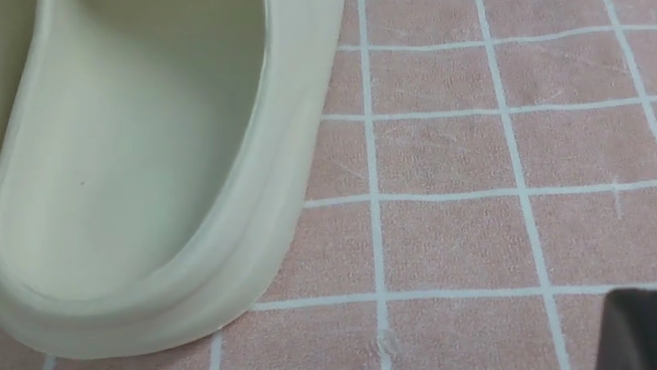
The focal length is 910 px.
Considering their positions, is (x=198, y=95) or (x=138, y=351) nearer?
(x=138, y=351)

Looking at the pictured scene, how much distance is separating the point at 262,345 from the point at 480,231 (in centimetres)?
7.7

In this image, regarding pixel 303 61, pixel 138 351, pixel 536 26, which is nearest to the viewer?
pixel 138 351

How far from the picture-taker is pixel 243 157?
0.866 ft

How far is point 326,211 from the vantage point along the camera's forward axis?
0.975 feet

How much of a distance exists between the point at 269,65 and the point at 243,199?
47 millimetres

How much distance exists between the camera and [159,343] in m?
0.256

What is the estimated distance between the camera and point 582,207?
292mm

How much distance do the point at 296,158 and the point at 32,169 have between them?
0.081 metres

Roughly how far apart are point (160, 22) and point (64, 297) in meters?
0.129

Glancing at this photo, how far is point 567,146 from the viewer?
311mm

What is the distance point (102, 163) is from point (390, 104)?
10.5cm

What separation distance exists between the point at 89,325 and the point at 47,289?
17 mm

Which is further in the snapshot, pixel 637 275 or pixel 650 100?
pixel 650 100

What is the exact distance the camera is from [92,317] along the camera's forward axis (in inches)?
9.63

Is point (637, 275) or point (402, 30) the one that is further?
point (402, 30)

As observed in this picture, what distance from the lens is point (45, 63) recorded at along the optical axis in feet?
0.958

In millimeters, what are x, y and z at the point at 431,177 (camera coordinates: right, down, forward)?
(34, -3, 305)

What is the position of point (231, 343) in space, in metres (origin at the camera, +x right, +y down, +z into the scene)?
(-0.028, 0.046, 0.267)

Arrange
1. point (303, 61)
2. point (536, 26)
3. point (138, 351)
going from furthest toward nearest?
point (536, 26) → point (303, 61) → point (138, 351)

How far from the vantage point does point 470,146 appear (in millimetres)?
314

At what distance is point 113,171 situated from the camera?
0.290 meters

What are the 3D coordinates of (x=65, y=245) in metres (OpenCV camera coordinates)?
(-0.077, 0.018, 0.267)
